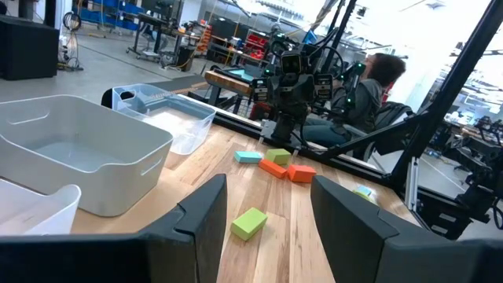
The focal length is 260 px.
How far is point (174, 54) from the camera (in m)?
4.24
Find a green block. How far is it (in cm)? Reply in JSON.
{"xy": [249, 222], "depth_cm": 35.8}
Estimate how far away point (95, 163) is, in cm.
38.9
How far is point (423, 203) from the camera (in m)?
0.71
